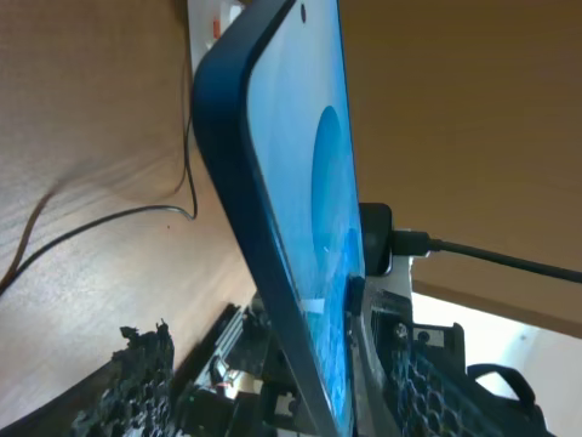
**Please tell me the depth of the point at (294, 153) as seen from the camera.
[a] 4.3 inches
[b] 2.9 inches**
b

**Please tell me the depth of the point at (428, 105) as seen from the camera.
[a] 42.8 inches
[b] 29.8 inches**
b

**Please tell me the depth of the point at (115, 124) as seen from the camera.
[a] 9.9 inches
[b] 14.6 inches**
b

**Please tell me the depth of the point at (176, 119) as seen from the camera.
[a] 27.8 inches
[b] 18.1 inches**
b

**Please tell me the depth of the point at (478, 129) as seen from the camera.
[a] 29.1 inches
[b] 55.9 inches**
a

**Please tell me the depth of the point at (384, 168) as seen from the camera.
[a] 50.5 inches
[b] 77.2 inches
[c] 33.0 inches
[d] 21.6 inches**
c

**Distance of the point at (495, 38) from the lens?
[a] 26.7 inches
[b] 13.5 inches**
a

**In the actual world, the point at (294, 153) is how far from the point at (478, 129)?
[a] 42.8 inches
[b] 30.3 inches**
b

